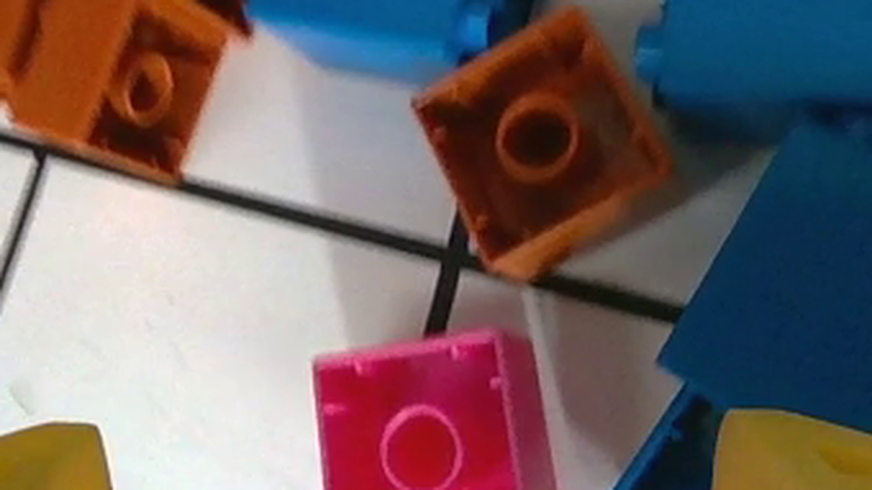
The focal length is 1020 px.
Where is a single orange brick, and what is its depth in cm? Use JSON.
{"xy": [542, 139], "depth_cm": 16.3}
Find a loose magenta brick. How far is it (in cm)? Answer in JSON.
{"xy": [437, 447], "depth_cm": 15.1}
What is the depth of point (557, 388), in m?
0.17
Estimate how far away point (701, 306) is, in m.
0.13
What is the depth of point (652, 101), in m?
0.17
